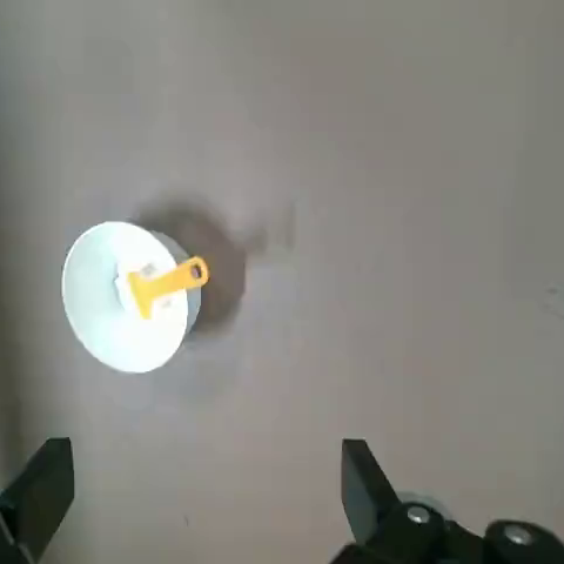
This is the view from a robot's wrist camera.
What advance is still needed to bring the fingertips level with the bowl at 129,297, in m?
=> Roughly 0.24 meters.
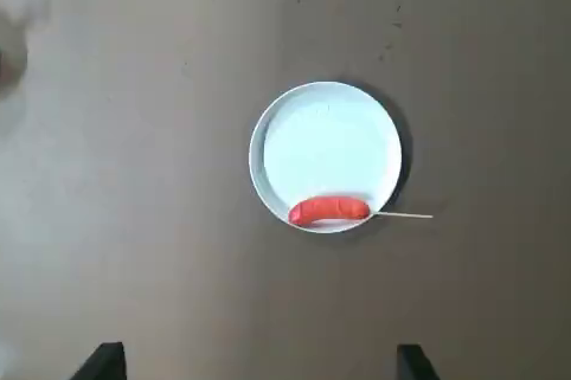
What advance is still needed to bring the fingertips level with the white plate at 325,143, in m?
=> Roughly 0.42 meters.
